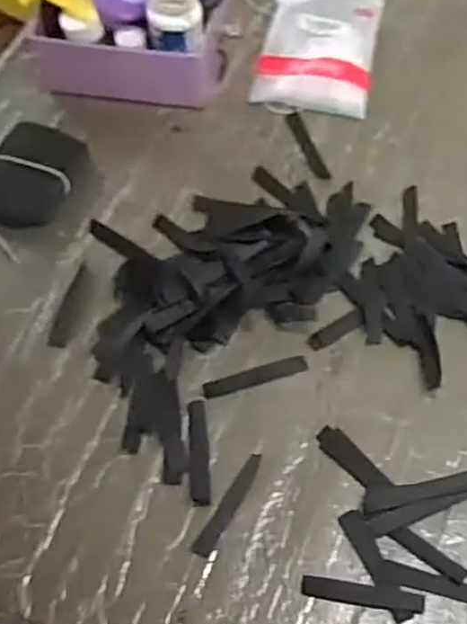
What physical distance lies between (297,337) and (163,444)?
0.15 m

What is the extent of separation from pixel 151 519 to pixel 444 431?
0.813 ft

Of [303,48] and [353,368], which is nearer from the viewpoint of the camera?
[353,368]

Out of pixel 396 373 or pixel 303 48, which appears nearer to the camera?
pixel 396 373

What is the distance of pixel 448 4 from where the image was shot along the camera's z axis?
0.89 m

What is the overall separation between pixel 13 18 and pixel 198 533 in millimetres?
677

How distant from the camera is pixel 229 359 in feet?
2.06

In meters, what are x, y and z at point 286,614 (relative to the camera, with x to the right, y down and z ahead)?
(0.037, 0.218, 0.486)

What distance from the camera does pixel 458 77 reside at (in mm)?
822

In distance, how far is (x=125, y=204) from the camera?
0.73m

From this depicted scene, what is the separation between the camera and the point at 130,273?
26.96 inches

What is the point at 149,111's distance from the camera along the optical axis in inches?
32.05

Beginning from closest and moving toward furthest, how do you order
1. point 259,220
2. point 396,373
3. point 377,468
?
point 377,468, point 396,373, point 259,220

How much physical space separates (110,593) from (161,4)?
1.753ft

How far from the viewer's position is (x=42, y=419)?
60.5 cm

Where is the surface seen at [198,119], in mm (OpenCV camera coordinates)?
(-33, -192, 812)

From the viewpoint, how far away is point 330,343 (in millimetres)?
631

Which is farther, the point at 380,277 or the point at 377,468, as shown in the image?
the point at 380,277

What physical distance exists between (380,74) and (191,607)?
60.2 cm

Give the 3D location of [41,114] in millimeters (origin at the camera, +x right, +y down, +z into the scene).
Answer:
(-189, -189, 807)

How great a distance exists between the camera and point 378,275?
0.67m

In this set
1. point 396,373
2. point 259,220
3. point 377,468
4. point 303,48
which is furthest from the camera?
point 303,48

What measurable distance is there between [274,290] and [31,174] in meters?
0.25
